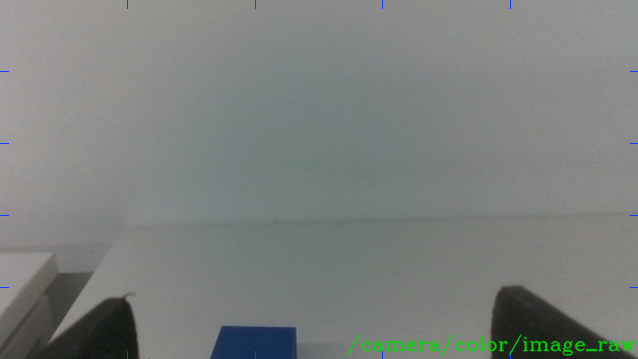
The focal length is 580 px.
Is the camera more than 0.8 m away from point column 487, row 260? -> no
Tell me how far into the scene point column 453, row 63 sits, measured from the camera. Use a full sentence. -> The scene depth at point column 453, row 63 is 0.582 m.
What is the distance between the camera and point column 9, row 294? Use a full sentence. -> The scene depth at point column 9, row 294 is 0.508 m.
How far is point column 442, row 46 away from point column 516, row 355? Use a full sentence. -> Point column 516, row 355 lies at a distance from point column 442, row 46 of about 0.502 m.
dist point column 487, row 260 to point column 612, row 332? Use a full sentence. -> The straight-line distance between point column 487, row 260 and point column 612, row 332 is 0.129 m.
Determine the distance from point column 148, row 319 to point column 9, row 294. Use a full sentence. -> Point column 148, row 319 and point column 9, row 294 are 0.137 m apart.
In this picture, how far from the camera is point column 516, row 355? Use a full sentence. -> In this image, the depth of point column 516, row 355 is roughly 0.108 m.
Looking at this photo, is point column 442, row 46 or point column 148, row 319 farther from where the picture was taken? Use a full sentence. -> Of the pair point column 442, row 46 and point column 148, row 319, the one farther out is point column 442, row 46.
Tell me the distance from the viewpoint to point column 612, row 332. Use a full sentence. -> The distance from the camera to point column 612, row 332 is 0.453 m.
